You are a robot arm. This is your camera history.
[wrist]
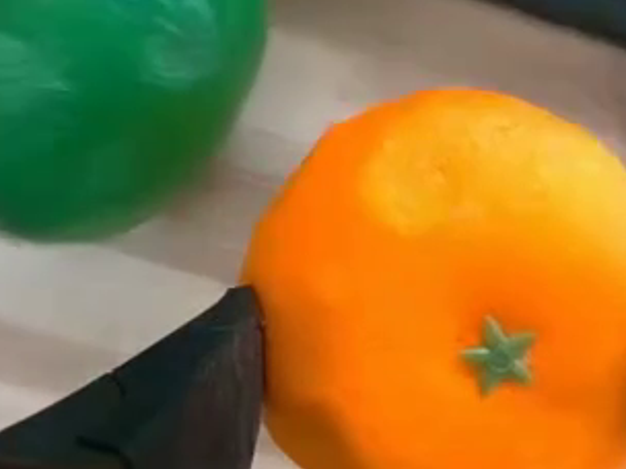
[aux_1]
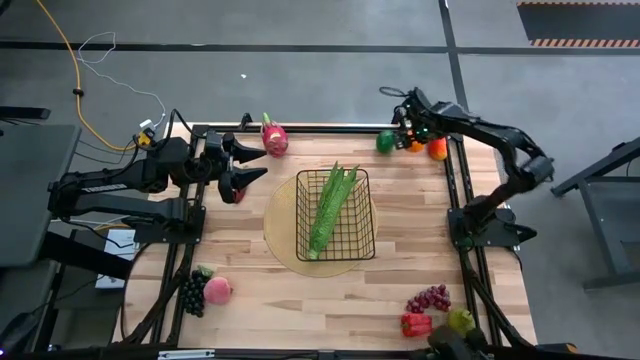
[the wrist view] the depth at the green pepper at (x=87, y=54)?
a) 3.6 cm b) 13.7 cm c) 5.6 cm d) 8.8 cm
b) 13.7 cm
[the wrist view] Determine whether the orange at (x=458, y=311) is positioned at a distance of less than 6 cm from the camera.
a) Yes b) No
b) No
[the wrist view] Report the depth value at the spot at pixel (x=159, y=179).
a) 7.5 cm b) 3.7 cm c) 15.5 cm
c) 15.5 cm
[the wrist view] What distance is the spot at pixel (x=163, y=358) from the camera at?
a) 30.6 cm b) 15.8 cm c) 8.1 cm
c) 8.1 cm
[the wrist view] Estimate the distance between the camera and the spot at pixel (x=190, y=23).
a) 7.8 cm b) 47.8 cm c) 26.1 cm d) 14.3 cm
d) 14.3 cm
